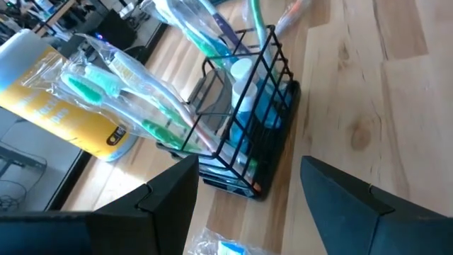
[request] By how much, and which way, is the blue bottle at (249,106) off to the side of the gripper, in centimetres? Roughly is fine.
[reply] 1 centimeter right.
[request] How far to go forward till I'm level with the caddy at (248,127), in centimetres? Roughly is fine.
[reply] 10 centimeters.
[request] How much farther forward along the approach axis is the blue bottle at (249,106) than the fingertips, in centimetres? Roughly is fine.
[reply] 11 centimeters.
